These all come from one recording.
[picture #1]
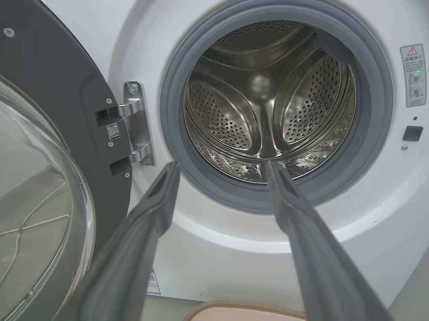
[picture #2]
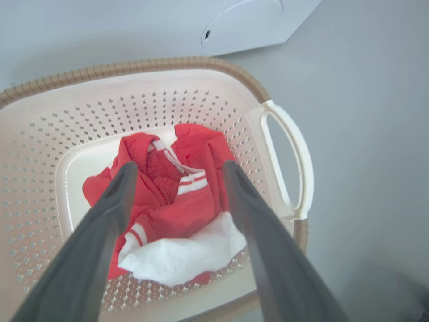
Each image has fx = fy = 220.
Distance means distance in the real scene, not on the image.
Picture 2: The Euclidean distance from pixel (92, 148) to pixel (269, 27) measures 32.4 cm.
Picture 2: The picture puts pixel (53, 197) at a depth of 29.3 cm.
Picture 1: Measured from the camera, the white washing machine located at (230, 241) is 44.5 cm away.
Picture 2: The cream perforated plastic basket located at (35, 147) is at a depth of 24.9 cm.
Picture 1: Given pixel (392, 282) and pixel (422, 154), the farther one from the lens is pixel (392, 282).
